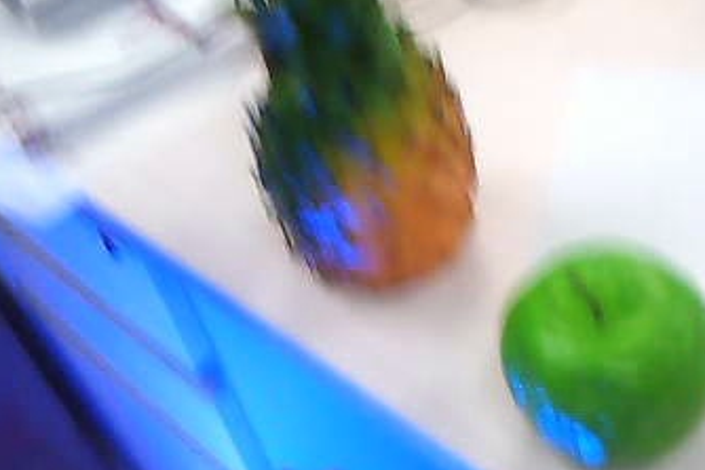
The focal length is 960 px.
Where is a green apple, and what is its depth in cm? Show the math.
Location: (611, 348)
Edge pixels: (535, 276), (689, 430)
Apparent size = sqrt((689 - 535)^2 + (430 - 276)^2) = 218 px
Physical size ≈ 7.5 cm
Depth = focal length * physical size / apparent size = 960 * 7.5 / 218 = 33.0 cm
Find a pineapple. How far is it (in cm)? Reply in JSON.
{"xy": [364, 150], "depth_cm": 39.3}
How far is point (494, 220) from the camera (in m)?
0.488
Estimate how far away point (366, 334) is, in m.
0.445
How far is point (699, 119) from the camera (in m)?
0.523
